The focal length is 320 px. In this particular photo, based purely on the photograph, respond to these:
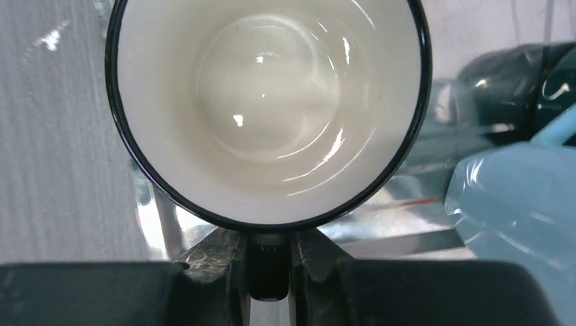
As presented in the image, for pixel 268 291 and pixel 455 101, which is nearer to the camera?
pixel 268 291

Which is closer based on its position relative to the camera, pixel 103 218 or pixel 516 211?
pixel 516 211

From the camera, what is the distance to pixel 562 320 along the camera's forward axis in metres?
0.123

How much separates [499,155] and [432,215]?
0.061 meters

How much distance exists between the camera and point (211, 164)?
0.103 metres

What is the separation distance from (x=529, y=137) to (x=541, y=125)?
0.016m

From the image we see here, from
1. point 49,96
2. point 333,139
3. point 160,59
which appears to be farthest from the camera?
point 49,96

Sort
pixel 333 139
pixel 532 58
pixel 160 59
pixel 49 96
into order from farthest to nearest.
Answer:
pixel 532 58 > pixel 49 96 > pixel 333 139 > pixel 160 59

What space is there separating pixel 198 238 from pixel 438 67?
0.614ft

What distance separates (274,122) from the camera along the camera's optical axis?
11.8cm

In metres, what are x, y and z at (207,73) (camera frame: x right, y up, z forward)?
(-0.028, 0.031, 0.109)

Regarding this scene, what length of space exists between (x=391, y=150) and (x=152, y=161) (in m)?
0.068

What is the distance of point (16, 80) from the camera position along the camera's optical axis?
0.179m

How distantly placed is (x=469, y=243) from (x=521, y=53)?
123 mm

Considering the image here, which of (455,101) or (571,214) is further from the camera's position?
(455,101)

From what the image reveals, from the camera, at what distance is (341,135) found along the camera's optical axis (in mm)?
113

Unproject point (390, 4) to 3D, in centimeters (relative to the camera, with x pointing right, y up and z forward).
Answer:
(2.8, 4.4, 9.1)

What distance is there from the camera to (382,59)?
10.1 centimetres

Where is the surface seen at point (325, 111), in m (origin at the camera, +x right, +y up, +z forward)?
(0.014, 0.019, 0.118)

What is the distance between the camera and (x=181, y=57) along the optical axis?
9.9 centimetres

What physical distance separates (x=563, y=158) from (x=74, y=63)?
0.834ft

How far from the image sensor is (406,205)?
0.220m

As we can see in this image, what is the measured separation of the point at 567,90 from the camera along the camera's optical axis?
7.38 inches
